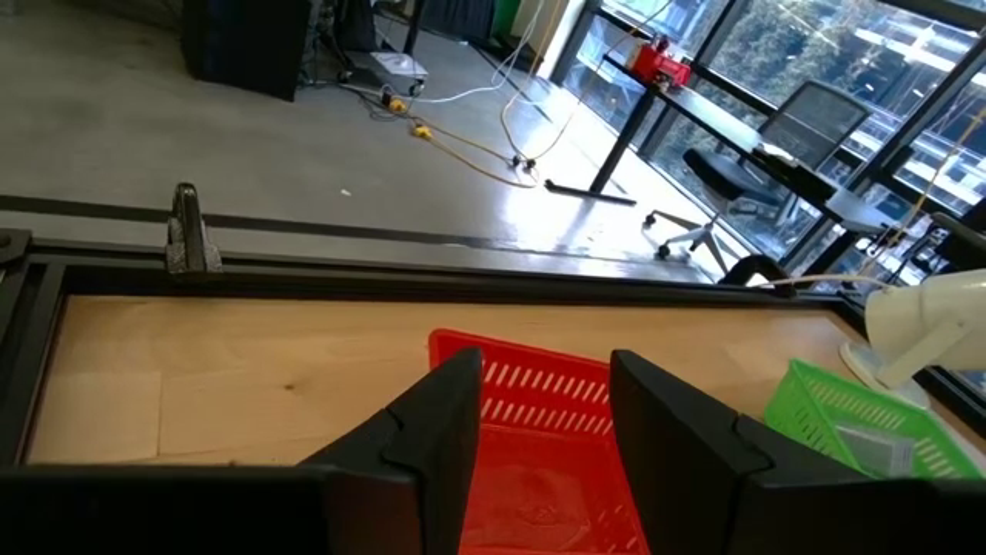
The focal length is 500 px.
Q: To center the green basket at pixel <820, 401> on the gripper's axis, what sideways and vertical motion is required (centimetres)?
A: Right 26.0 cm, down 18.0 cm.
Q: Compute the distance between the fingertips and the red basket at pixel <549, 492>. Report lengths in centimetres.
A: Approx. 19.4 cm.
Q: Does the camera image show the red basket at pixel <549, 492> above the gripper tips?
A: No.
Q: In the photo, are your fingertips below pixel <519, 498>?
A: No.
